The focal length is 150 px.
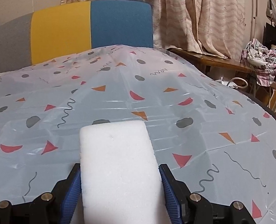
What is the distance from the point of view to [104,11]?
2.520ft

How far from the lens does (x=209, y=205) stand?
6.6cm

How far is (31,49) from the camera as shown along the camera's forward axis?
0.71 meters

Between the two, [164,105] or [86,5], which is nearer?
[164,105]

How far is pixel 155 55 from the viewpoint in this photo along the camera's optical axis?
0.58 meters

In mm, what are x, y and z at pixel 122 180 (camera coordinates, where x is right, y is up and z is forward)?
(-10, -46, 97)

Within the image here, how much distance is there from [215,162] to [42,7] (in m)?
1.32

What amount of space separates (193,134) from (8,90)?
570 mm

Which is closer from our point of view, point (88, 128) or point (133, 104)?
point (88, 128)

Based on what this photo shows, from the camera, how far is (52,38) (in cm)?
73.3

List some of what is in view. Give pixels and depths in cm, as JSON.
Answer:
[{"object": "white sponge", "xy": [119, 184], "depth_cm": 9.5}, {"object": "desk", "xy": [197, 132], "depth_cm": 23.9}]

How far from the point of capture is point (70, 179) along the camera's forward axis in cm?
8.6

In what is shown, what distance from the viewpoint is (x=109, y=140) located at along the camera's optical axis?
0.12m

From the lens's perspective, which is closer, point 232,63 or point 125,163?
point 125,163

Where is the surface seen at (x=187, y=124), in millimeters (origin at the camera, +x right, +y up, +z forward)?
(86, -20, 258)

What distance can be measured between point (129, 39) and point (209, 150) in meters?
0.82

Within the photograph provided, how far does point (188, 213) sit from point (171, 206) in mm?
14

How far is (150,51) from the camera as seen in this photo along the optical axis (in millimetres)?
610
